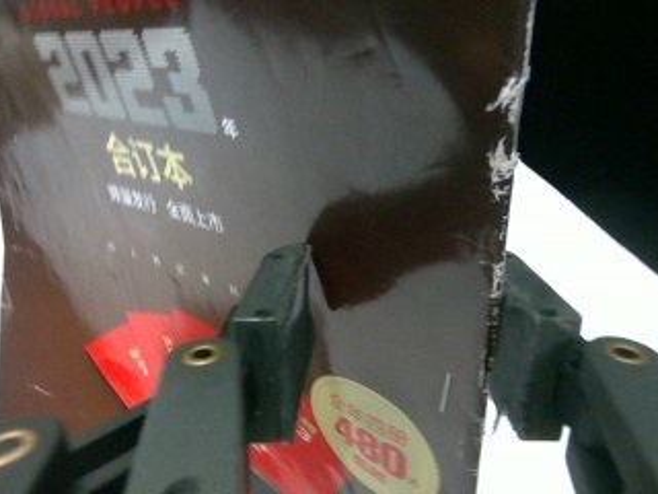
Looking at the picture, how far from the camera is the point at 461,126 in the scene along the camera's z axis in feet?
0.27

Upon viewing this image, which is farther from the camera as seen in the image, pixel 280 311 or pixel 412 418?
pixel 412 418

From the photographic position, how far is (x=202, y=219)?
5.30 inches

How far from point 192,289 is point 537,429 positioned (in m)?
0.11

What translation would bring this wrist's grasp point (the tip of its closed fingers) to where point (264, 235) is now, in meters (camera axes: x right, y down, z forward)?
(-0.033, -0.011, 0.009)

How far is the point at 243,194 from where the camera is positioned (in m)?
0.12

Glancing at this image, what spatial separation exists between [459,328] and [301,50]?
68 mm

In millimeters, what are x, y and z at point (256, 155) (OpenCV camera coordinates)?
(-18, -23, 115)

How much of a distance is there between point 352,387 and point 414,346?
0.082 ft

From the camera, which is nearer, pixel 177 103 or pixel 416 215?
pixel 416 215

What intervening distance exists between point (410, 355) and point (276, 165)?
0.186ft

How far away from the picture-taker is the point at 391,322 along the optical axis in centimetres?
10.6

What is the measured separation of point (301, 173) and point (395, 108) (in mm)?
30

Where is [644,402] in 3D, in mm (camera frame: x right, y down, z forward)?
(42, 21, 56)

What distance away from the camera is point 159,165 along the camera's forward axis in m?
0.14

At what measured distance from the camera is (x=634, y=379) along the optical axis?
0.198 feet

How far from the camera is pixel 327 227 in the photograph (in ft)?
0.34

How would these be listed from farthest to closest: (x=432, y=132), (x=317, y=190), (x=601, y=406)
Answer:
1. (x=317, y=190)
2. (x=432, y=132)
3. (x=601, y=406)

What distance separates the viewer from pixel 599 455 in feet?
0.21

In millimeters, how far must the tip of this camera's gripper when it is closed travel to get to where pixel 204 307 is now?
67

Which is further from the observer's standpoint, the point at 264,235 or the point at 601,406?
the point at 264,235

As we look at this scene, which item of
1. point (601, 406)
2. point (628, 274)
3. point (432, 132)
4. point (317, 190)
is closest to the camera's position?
point (601, 406)

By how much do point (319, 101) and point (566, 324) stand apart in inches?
2.64

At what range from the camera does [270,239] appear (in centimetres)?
12.1

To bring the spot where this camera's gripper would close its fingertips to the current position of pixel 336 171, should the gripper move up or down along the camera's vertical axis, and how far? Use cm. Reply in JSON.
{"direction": "up", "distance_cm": 2.5}

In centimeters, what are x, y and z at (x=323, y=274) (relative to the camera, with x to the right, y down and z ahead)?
(-0.1, 0.7, 11.2)

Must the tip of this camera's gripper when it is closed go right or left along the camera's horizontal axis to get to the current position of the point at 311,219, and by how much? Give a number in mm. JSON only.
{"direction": "left", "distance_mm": 20}
